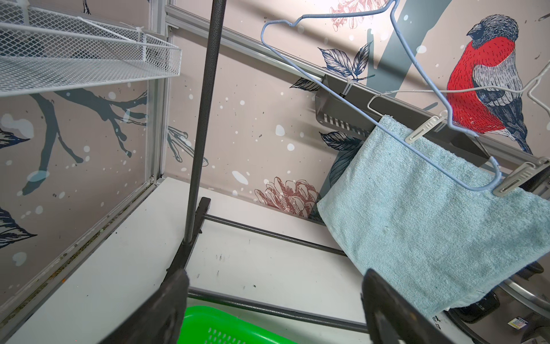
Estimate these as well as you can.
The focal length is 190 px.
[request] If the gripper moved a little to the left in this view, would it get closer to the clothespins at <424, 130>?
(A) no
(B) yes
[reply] A
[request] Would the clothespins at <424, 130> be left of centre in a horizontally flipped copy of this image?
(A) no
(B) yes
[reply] B
